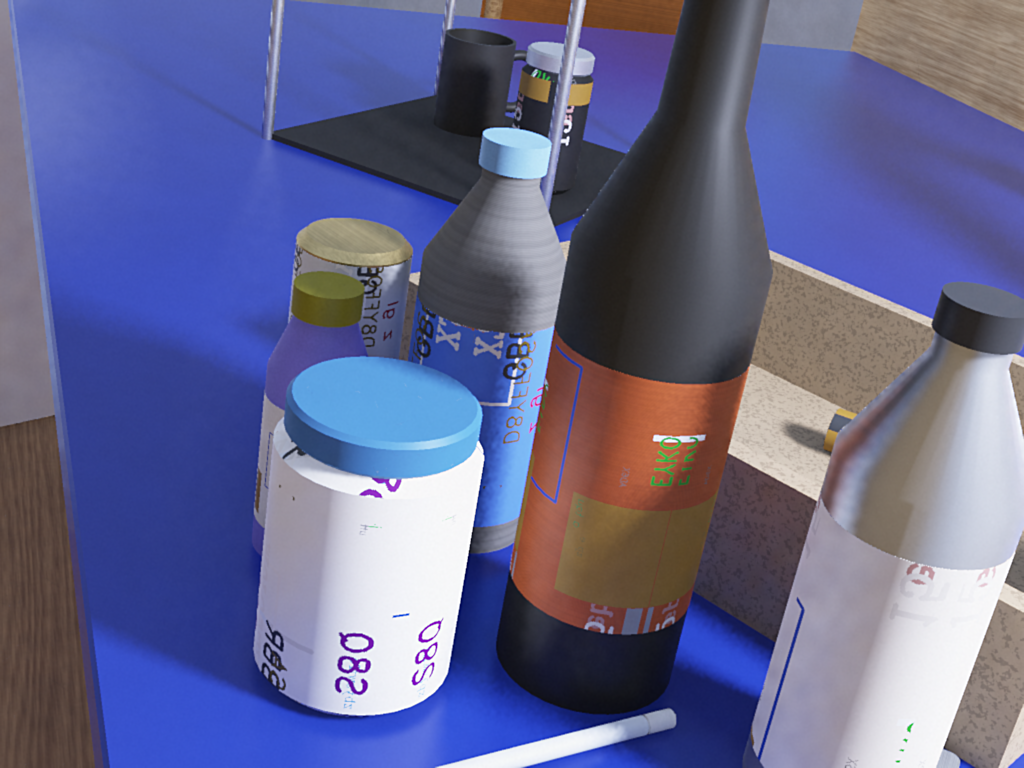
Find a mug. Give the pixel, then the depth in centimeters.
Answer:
(475, 81), 125.9 centimeters

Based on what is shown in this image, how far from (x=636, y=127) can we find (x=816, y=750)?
3.326 feet

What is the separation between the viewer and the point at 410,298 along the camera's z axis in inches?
29.51

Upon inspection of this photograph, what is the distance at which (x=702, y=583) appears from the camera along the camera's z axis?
647 millimetres

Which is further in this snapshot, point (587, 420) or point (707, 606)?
point (707, 606)

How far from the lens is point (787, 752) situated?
1.671ft

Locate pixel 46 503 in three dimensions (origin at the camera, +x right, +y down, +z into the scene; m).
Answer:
(-0.601, 0.154, 1.782)

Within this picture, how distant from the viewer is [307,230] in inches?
24.51

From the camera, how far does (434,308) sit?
1.997ft

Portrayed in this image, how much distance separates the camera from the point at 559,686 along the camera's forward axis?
55.5cm

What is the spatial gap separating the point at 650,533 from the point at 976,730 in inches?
6.51

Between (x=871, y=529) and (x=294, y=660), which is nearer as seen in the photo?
(x=871, y=529)

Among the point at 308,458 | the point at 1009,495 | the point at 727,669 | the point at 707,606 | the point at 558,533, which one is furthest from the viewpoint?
the point at 707,606

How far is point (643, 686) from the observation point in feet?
1.838

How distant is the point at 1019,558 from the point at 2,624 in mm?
1190

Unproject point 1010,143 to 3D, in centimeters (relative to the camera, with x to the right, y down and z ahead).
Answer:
(59.3, -28.6, 164.4)

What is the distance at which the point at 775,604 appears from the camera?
620 mm

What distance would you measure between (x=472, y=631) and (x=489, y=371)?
0.113m
